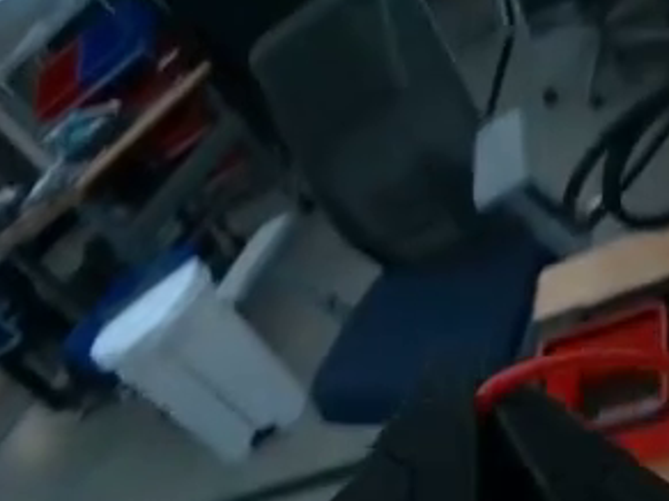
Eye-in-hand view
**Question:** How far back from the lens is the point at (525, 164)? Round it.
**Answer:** 110 cm

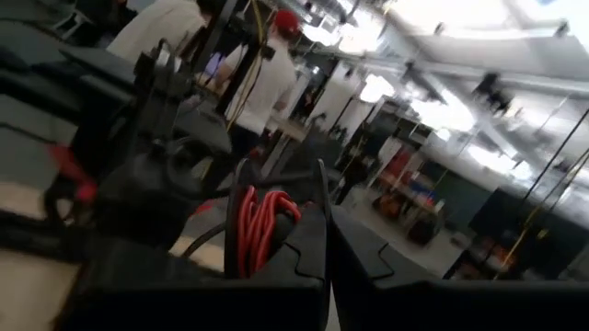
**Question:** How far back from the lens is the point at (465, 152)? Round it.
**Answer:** 492 cm

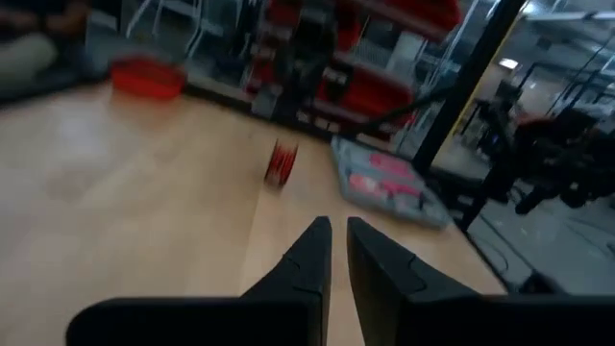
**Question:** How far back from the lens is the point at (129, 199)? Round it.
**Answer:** 34 cm

